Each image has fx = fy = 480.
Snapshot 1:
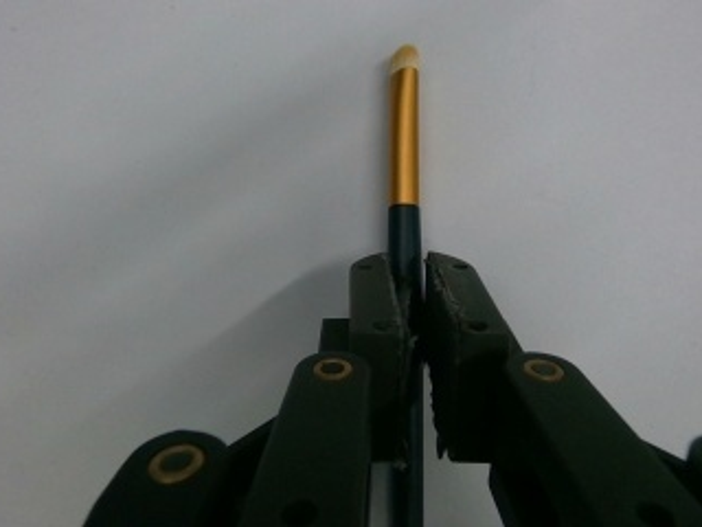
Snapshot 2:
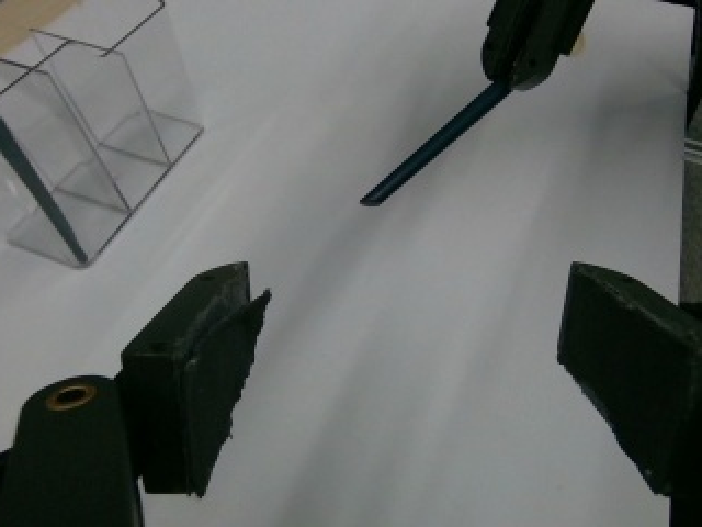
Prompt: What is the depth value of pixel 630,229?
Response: About 27.8 centimetres.

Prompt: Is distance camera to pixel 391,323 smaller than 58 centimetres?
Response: yes

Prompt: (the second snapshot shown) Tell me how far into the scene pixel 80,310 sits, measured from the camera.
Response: Around 25.1 centimetres.

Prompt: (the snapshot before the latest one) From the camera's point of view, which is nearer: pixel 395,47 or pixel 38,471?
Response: pixel 38,471

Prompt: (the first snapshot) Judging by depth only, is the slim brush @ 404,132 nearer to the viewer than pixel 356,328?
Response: no

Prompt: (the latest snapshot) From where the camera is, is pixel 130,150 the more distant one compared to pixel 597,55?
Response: no

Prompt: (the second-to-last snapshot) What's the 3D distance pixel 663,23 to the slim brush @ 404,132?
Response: Around 8.8 centimetres, point to point.

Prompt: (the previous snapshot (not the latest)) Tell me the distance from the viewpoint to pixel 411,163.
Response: Maybe 10.3 centimetres.

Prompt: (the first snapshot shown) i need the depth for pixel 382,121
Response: Somewhere near 12.4 centimetres.

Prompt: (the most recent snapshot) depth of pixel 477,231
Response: Roughly 27.8 centimetres.

